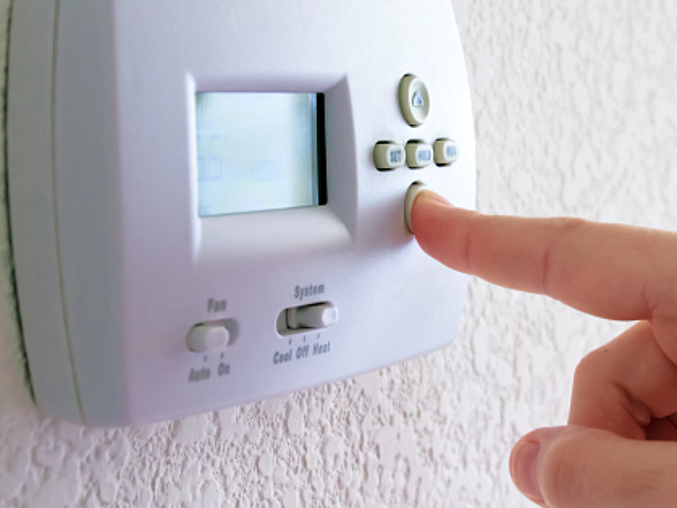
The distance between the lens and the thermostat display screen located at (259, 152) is 9.3 in.
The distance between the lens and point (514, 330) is 13.1 in.
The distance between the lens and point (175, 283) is 8.6 in.
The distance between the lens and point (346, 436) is 11.3 in.
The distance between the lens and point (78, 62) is 8.2 in.
